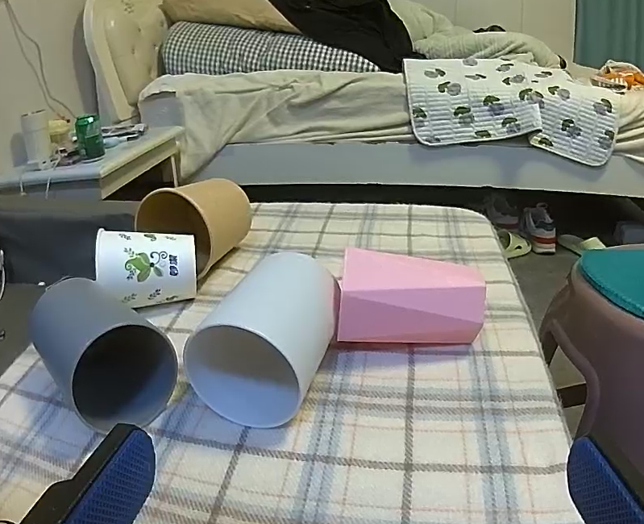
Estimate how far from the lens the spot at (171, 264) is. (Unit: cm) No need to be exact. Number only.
39

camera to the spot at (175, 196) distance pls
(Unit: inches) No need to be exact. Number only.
17

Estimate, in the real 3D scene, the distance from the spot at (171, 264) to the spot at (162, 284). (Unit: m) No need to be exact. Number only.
0.02

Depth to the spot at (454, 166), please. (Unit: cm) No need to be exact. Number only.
146

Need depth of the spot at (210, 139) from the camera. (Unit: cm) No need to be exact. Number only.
155

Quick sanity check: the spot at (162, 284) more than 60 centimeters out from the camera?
No.

